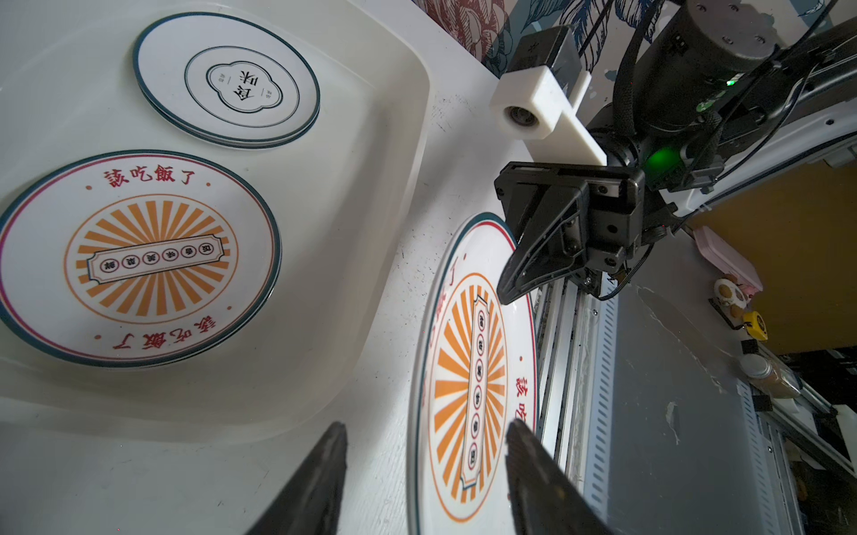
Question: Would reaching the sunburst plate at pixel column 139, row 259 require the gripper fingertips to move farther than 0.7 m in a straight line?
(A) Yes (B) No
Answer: (B) No

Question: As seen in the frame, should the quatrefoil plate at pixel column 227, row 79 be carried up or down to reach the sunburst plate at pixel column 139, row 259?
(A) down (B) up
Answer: (A) down

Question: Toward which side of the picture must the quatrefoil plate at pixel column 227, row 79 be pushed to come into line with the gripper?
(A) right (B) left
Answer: (A) right

